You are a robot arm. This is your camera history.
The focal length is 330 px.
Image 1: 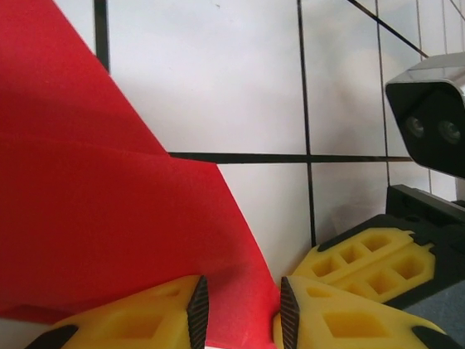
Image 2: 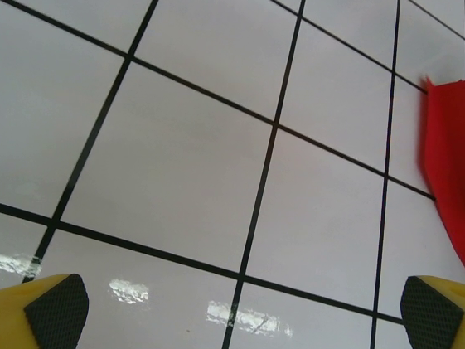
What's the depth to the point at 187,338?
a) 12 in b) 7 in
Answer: b)
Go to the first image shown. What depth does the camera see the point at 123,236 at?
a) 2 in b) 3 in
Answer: b)
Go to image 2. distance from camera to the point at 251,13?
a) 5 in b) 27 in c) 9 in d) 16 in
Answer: c)
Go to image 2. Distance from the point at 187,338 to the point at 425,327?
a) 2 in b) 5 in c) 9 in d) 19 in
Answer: b)
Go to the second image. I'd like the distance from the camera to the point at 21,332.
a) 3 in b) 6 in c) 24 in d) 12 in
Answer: a)
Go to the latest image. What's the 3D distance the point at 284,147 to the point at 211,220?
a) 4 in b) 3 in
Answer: b)
